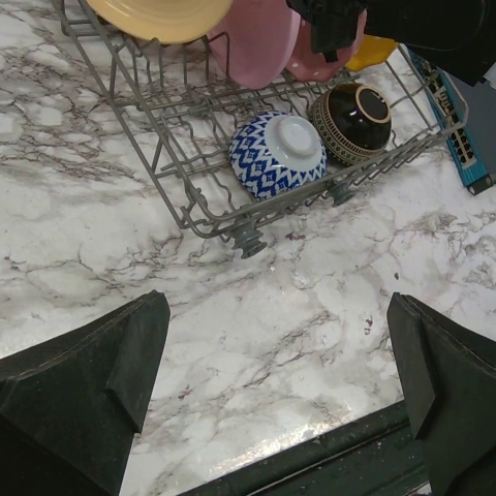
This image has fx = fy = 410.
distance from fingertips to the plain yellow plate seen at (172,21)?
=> Close to 395 mm.
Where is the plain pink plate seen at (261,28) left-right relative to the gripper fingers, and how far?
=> Probably 29 mm left.
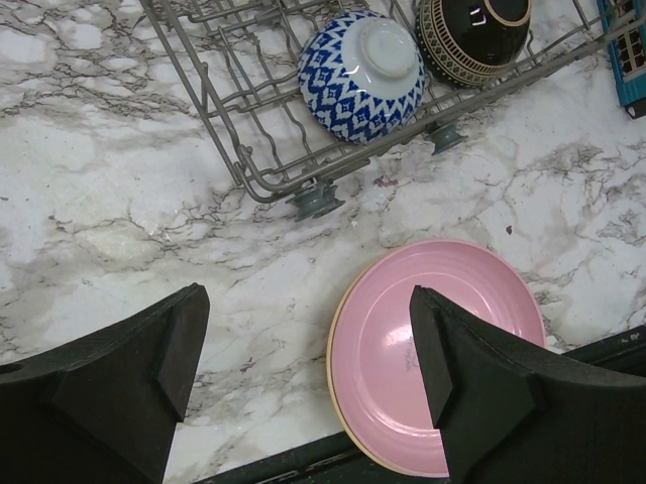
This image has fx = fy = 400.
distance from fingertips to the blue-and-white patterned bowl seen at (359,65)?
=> Close to 226 mm.
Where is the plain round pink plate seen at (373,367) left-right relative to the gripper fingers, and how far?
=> Probably 48 mm right.
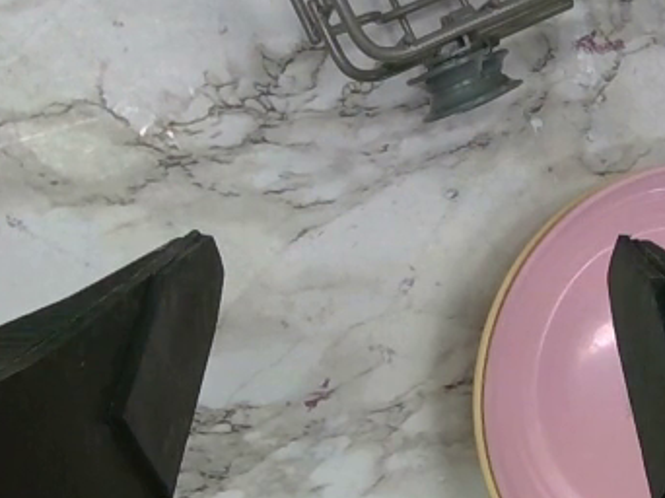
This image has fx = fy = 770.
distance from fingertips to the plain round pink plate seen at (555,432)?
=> Close to 216 mm.
